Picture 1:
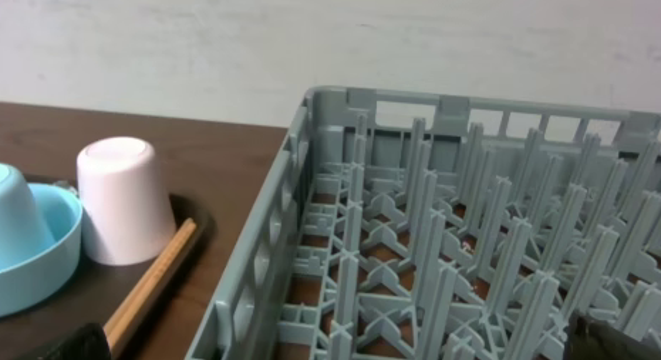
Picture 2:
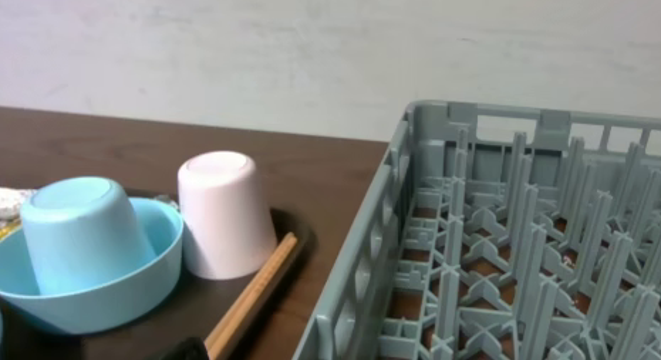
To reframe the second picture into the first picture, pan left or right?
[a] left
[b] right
[b] right
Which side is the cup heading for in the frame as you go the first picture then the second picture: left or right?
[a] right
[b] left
[a] right
